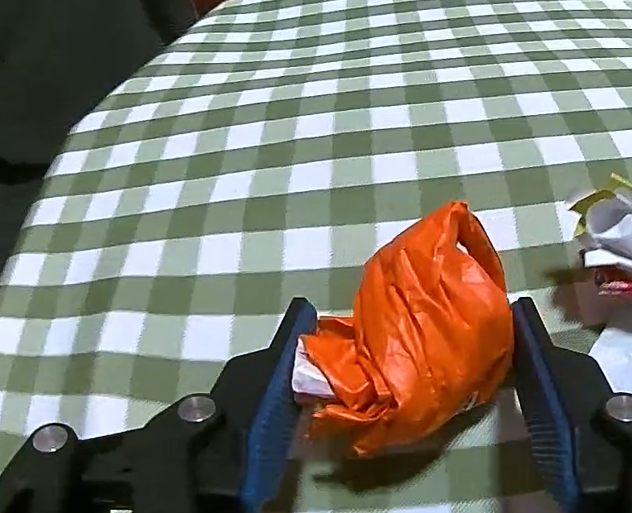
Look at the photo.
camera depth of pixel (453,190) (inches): 6.2
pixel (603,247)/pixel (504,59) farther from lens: pixel (504,59)
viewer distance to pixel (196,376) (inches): 5.6
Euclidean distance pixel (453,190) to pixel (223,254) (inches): 3.0
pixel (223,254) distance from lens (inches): 6.5
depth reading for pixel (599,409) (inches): 2.8
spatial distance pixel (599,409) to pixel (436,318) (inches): 1.4
